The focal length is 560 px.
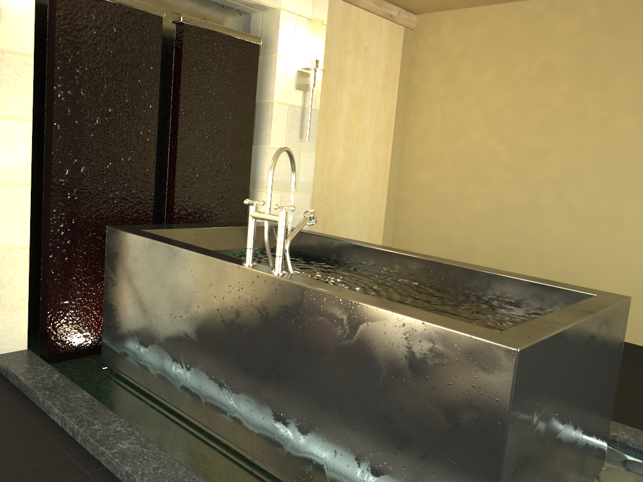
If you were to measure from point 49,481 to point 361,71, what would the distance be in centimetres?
401

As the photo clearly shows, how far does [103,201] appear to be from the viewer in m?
3.05

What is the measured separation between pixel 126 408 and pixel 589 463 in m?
1.89

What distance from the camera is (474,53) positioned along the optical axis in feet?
16.5

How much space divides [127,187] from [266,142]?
1.09m

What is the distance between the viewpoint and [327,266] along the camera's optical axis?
286 centimetres

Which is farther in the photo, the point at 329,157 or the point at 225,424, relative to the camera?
the point at 329,157

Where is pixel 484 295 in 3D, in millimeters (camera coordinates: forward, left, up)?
(2479, -725, -282)

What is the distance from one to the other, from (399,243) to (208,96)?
282cm

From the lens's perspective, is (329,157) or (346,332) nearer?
(346,332)

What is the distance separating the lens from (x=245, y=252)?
3023mm

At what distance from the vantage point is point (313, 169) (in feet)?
13.8

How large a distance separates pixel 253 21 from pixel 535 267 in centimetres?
301

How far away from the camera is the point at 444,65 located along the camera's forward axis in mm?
5239

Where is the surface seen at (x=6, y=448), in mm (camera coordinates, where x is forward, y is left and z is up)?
(2079, 1176, -807)

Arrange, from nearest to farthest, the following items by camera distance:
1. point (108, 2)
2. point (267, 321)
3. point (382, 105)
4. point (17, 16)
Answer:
point (267, 321), point (17, 16), point (108, 2), point (382, 105)

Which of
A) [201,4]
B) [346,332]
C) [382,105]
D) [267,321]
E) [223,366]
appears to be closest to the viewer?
[346,332]

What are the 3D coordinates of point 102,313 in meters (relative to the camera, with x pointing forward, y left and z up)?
(3.14, 1.23, -0.46)

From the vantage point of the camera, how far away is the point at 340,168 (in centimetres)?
493

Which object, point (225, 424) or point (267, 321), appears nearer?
point (267, 321)

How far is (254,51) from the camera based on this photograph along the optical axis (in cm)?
365

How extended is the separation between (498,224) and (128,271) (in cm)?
338

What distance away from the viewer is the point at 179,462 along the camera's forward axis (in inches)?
76.7
